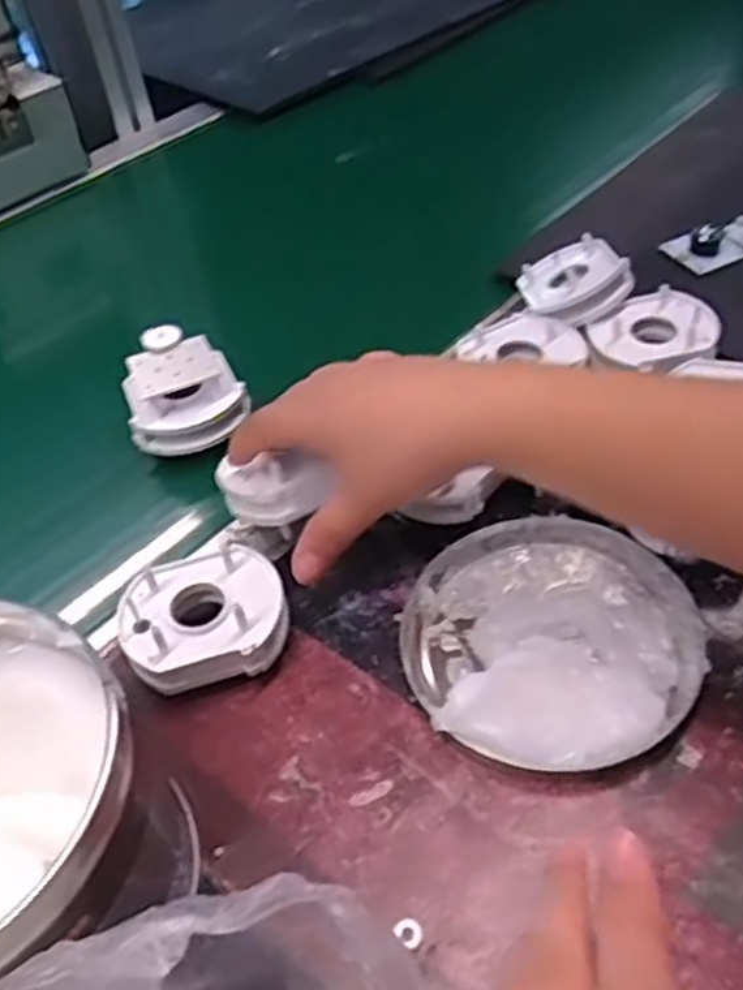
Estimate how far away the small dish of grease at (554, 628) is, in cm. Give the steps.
Edge pixels: (398, 645), (705, 645)
Actual span ≈ 13.5 cm
Span in the image = 705 - 398 = 307 px
Focal length ≈ 890 px
Depth = focal length * actual span / span in the image = 890 * 13.5 / 307 = 39.1 cm
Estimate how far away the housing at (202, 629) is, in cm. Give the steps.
Edge pixels: (118, 645), (285, 592)
Actual span ≈ 7.8 cm
Span in the image = sqrt((285 - 118)^2 + (645 - 592)^2) = 175 px
Depth = focal length * actual span / span in the image = 890 * 7.8 / 175 = 39.7 cm
